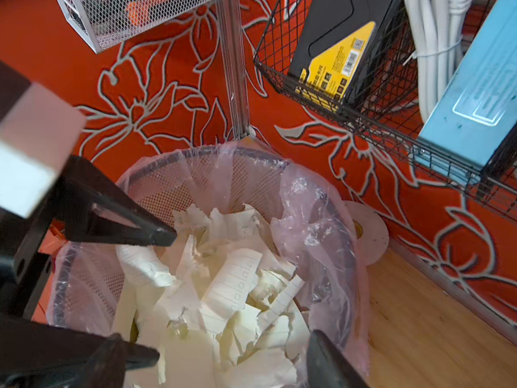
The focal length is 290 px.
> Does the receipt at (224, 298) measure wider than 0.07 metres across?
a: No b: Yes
a
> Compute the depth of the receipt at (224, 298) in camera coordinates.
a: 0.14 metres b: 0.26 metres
b
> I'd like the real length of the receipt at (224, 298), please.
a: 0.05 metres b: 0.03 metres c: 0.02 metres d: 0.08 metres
d
